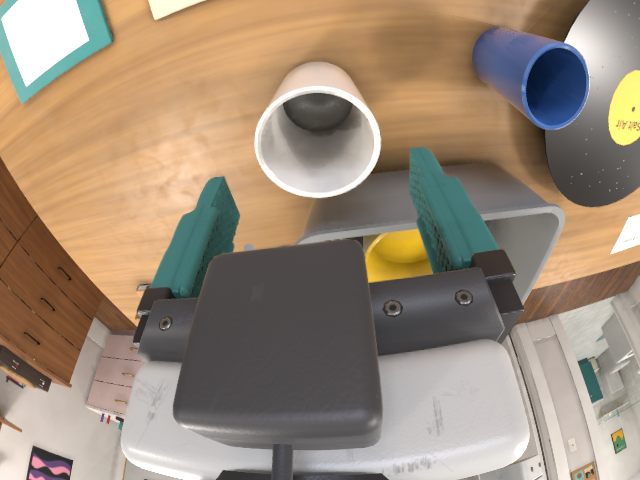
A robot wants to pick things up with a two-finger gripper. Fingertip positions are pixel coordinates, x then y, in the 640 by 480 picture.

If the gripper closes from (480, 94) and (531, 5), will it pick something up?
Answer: No

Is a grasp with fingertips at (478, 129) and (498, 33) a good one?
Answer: No

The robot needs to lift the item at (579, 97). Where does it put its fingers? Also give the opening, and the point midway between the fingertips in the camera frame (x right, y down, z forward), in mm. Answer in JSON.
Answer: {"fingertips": [[515, 122], [552, 27]], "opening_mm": 90, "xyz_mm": [169, -129, 171]}

